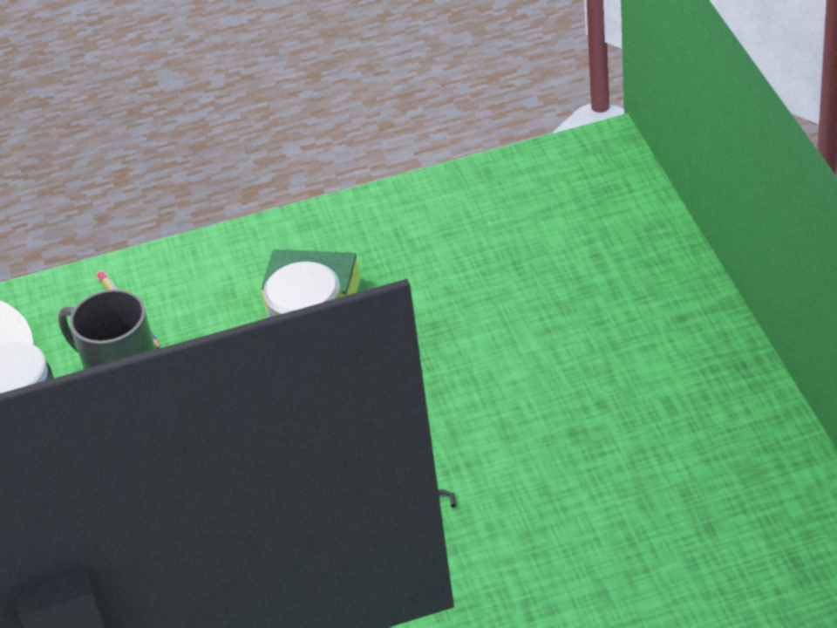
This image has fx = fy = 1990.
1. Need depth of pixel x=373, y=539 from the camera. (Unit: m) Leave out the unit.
1.55
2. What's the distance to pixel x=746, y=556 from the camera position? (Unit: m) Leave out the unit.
1.78
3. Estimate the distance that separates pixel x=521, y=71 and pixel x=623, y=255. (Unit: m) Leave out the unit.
1.77
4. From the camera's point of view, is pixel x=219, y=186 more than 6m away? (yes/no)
No
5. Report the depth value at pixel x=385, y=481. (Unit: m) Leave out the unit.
1.51
